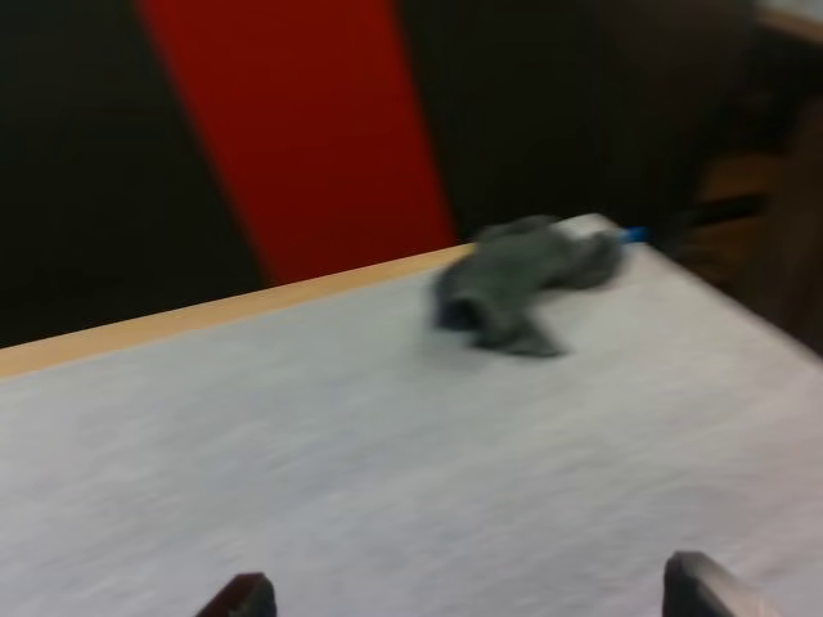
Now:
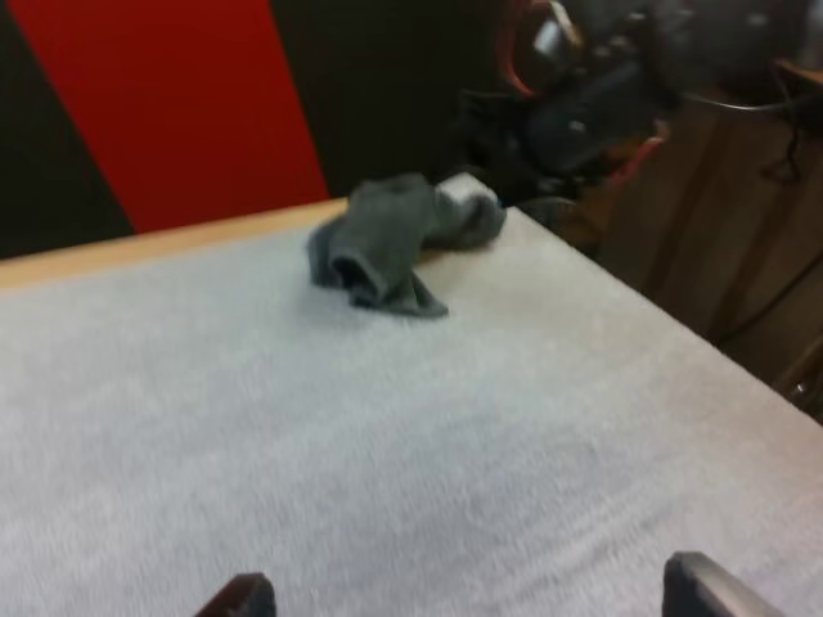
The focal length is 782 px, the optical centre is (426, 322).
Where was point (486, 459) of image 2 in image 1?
[601, 500]
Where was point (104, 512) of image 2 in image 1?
[245, 540]
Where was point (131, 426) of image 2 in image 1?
[270, 461]
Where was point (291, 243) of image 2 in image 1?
[417, 288]
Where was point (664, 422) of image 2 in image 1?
[794, 465]
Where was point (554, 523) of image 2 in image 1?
hidden
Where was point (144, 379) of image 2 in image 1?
[282, 419]
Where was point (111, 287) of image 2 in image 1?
[256, 334]
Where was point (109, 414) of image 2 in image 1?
[252, 451]
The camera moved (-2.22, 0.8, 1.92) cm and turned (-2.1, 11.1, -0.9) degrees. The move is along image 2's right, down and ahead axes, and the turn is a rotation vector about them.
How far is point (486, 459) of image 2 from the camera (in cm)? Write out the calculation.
Same point in image 1: (601, 500)
Lens distortion: small
Without the rotation = (601, 500) rotated by (2.1, -11.1, 0.9) degrees = (443, 468)
Shift in x = 443 − 486 = -43 px
Pixels from centre = 443 − 426 = 17 px
Depth = (focal length × move right − pixels from centre × move ahead) ÷ shift = (782 × (-2.22) − 17 × 1.92) ÷ (-43) = (-1736.04 − 32.64) ÷ (-43) = -1768.68 ÷ (-43) = 41.1 cm
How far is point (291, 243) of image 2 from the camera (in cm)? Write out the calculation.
Same point in image 1: (417, 288)
Lens distortion: small
Without the rotation = (417, 288) rotated by (2.1, -11.1, 0.9) degrees = (264, 257)
Shift in x = 264 − 291 = -27 px
Pixels from centre = 264 − 426 = -162 px
Depth = (focal length × move right − pixels from centre × move ahead) ÷ shift = (782 × (-2.22) − (-162) × 1.92) ÷ (-27) = (-1736.04 − (-311.04)) ÷ (-27) = -1425 ÷ (-27) = 52.8 cm
